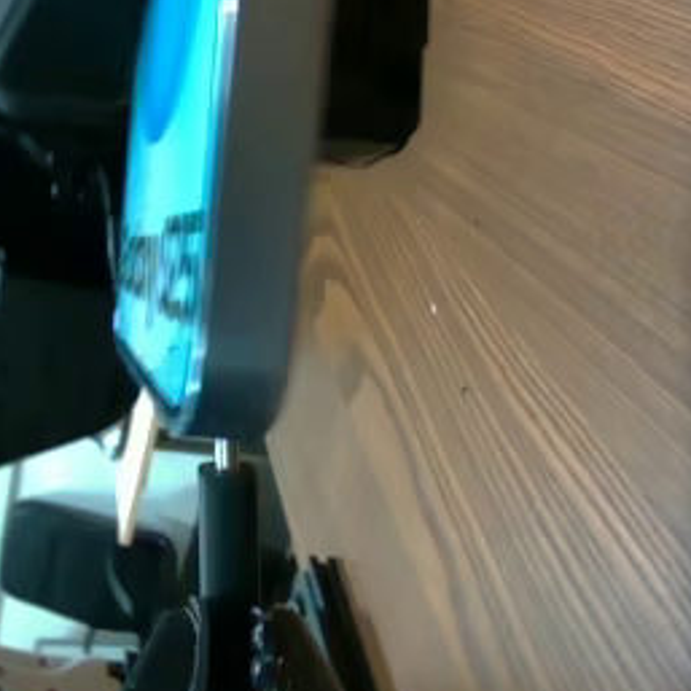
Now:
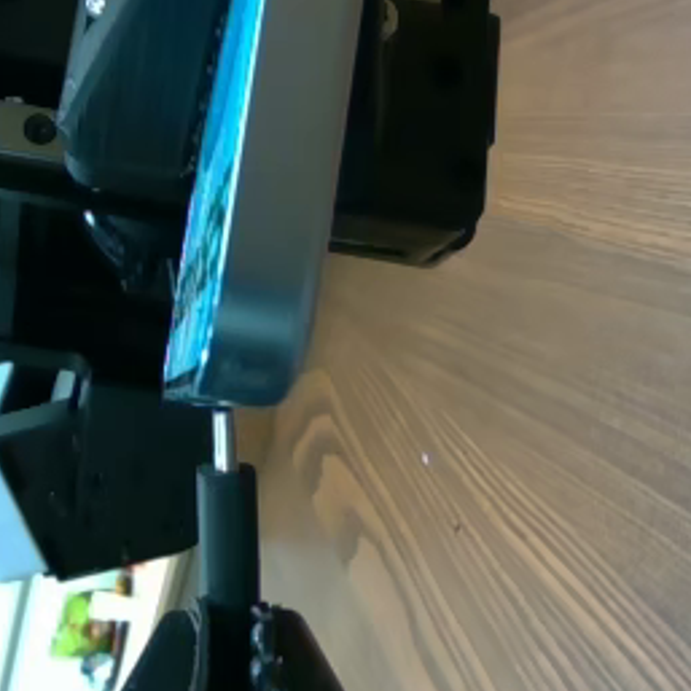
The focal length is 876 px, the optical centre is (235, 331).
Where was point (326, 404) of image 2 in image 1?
[330, 225]
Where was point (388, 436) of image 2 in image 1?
[396, 275]
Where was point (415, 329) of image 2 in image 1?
[429, 162]
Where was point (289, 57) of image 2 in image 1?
moved
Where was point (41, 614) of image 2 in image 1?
hidden
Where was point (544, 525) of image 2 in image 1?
[556, 409]
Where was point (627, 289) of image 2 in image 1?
[675, 168]
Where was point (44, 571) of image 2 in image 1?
moved
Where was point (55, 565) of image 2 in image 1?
moved
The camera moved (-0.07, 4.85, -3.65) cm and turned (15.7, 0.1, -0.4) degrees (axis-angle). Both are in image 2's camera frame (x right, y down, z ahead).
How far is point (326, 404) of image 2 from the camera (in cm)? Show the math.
In image 1: (330, 225)
Lens distortion: small
Corrected for the turn = (330, 225) rotated by (-15.7, -0.1, 0.4) degrees = (329, 467)
Parallax in y = 467 - 404 = 63 px
Pixels from centre = 467 - 331 = 136 px
Depth = (focal length · move down - pixels from centre · move ahead) / parallax = (876 · 4.85 - 136 · (-3.65)) / 63 = (4248.6 - (-496.4)) / 63 = 4745 / 63 = 75.3 cm
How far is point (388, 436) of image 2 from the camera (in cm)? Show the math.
In image 1: (396, 275)
Lens distortion: small
Corrected for the turn = (396, 275) rotated by (-15.7, -0.1, 0.4) degrees = (397, 519)
Parallax in y = 519 - 436 = 83 px
Pixels from centre = 519 - 331 = 188 px
Depth = (focal length · move down - pixels from centre · move ahead) / parallax = (876 · 4.85 - 188 · (-3.65)) / 83 = (4248.6 - (-686.2)) / 83 = 4934.8 / 83 = 59.5 cm
